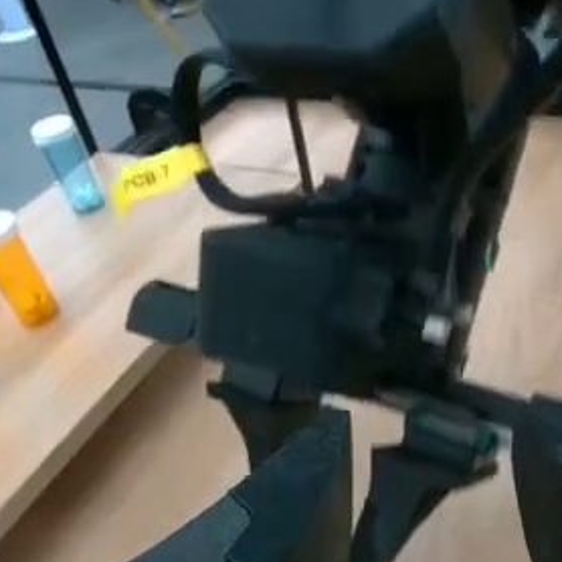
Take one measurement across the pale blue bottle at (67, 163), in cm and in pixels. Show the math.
True size ≈ 6.6 cm
Edge pixels: (47, 117), (88, 211)
Size in pixels = √((88 - 47)² + (211 - 117)²) = 103 px
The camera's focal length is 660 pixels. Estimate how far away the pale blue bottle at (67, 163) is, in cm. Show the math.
Depth = focal length × true size / size in pixels = 660 × 6.6 / 103 = 42.3 cm
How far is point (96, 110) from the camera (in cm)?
292.6
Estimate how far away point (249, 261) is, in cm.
15.7
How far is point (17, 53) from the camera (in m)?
3.684
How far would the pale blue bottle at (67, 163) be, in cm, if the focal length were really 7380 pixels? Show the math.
Depth = focal length × true size / size in pixels = 7380 × 6.6 / 103 = 472.9 cm
